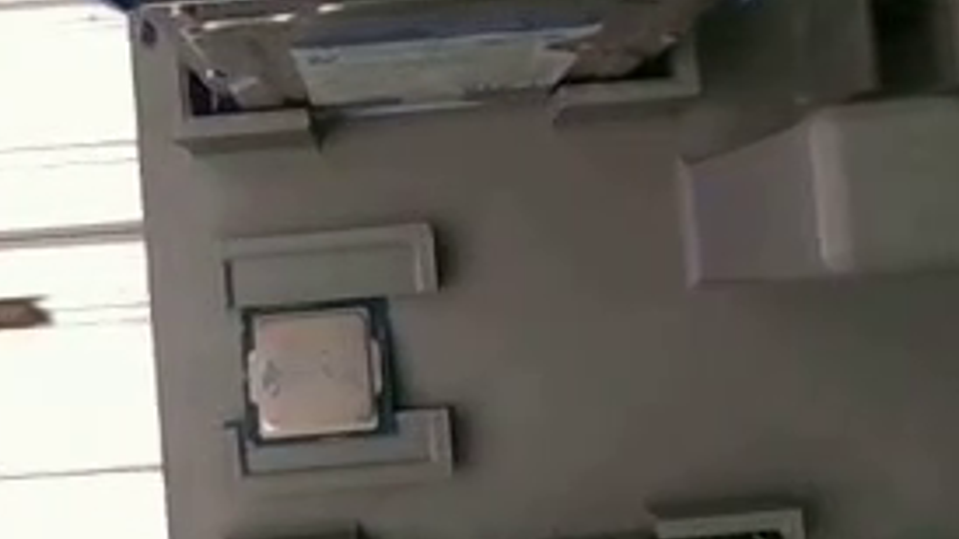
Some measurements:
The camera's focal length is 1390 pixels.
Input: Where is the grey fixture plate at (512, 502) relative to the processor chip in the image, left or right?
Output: Right
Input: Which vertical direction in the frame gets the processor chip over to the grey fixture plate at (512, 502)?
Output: Down
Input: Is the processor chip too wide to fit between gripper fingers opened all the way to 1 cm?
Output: Yes
